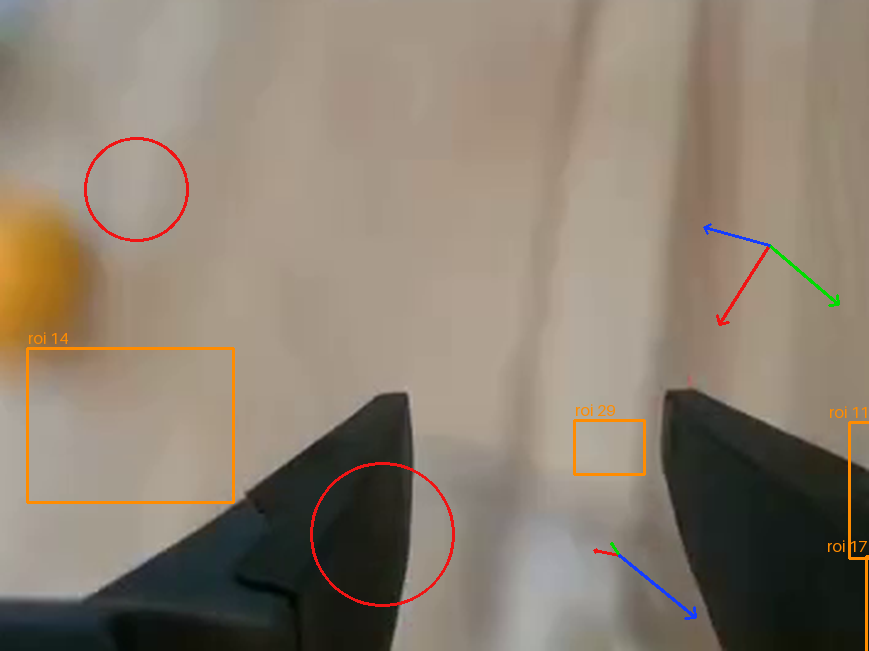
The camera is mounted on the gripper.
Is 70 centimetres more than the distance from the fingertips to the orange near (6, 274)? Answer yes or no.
Yes
